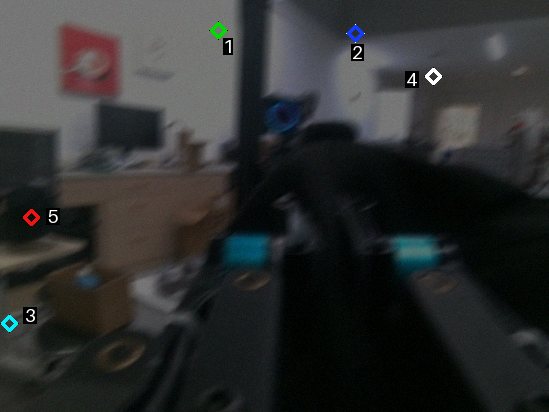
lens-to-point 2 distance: 5.7 m
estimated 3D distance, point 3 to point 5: 1.1 m
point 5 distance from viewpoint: 1.4 m
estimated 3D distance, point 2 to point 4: 1.5 m
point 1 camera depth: 4.0 m
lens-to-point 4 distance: 6.1 m
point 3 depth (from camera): 2.1 m
